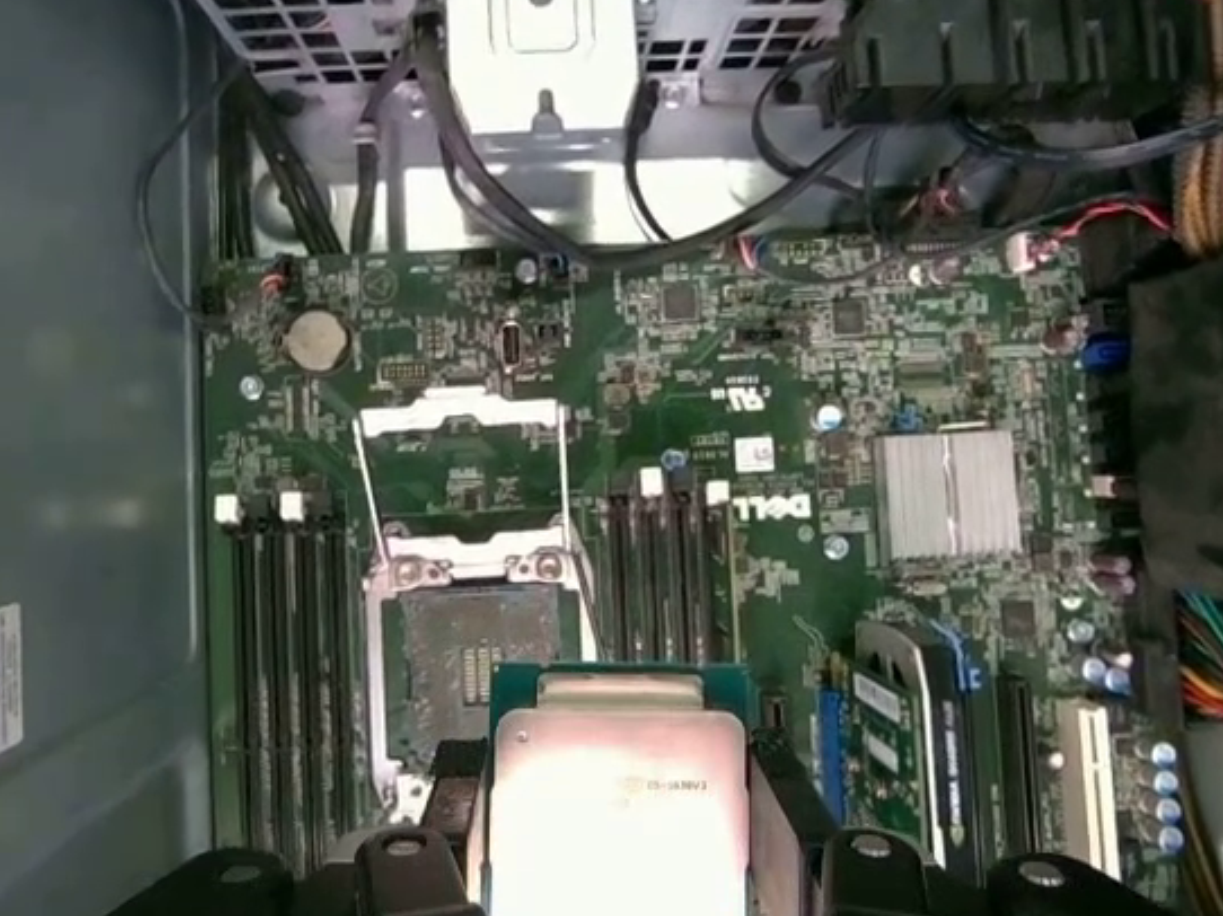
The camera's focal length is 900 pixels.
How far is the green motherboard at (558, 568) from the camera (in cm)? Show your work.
Actual size ≈ 29.7 cm
Opposite edges: (208, 568), (1088, 568)
Apparent size = 1088 - 208 = 880 px
Distance from the camera = focal length · actual size / apparent size = 900 · 29.7 / 880 = 30.4 cm
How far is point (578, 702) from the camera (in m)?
0.152
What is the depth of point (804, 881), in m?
0.112
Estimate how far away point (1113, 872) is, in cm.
28.4
